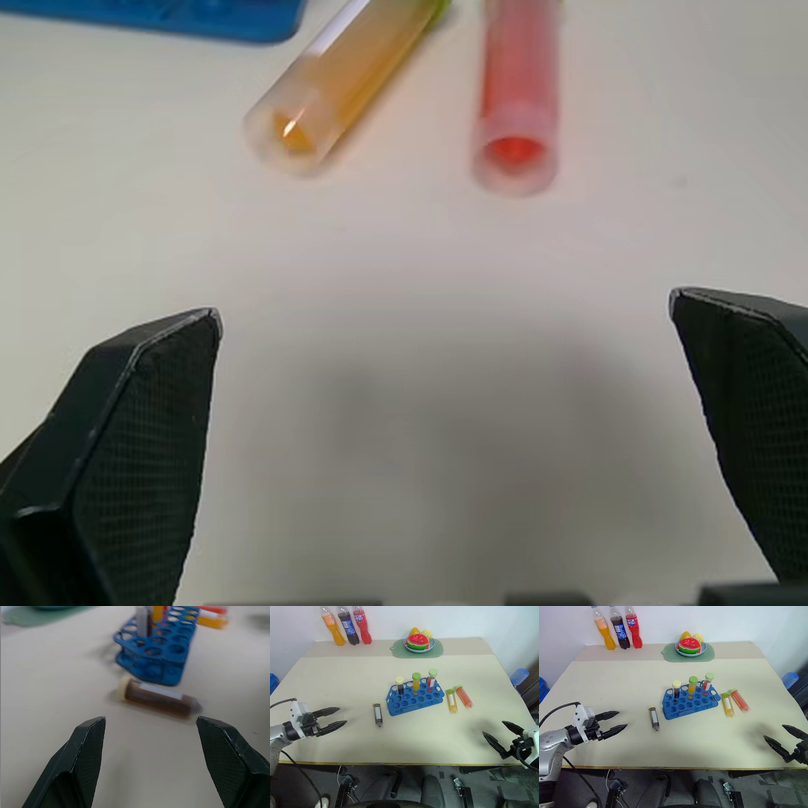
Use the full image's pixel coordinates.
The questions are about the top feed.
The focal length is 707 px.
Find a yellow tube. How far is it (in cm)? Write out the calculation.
Location: (352, 56)
Edge pixels: (322, 28), (387, 82)
Span in the image = √((387 − 322)² + (82 − 28)²) = 85 px
True span ≈ 2.8 cm
Distance = focal length × true span ÷ span in the image = 707 × 2.8 ÷ 85 = 23.3 cm
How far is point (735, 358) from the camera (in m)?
0.085
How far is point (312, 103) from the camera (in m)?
0.222
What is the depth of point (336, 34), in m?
0.237
